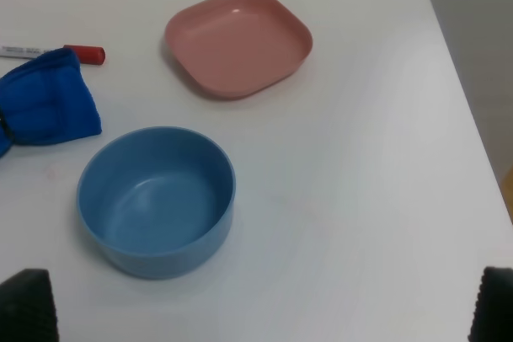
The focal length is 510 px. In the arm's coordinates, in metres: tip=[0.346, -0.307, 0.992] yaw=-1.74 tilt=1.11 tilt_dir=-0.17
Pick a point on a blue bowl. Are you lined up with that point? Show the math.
Blue bowl: pixel (157, 200)
Where the gripper would land, going straight down: below the image
Error right in the image ≈ -0.073 m
Error up in the image ≈ 0.204 m
Image right, in the arm's axes = (cos(yaw), sin(yaw)) = (cos(-1.74), sin(-1.74)) = (-0.168, -0.986)
Image up, in the arm's axes = (-sin(yaw), cos(yaw)) = (0.986, -0.168)
Move = error right × image right + error up × image up = -0.073 × (-0.168, -0.986) + 0.204 × (0.986, -0.168) = (0.213, 0.038) m
New position = tip + move = (0.346, -0.307) + (0.213, 0.038) = (0.559, -0.269) m
Length of the move = √(0.213² + 0.038²) = 0.216 m
Lined up (within 0.02 m)? 0.216 ≥ 0.02, so no
